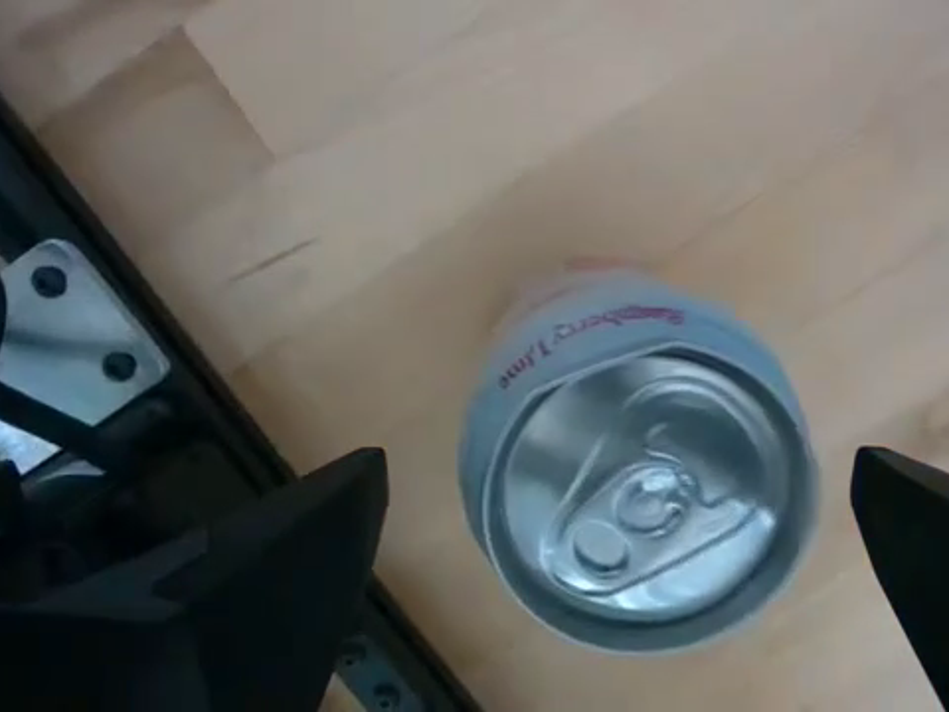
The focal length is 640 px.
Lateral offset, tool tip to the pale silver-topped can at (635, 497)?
right: 0.5 centimetres
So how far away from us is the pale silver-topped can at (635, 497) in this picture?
11.5 centimetres
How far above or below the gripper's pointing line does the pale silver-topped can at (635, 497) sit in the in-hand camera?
down: 0.7 centimetres
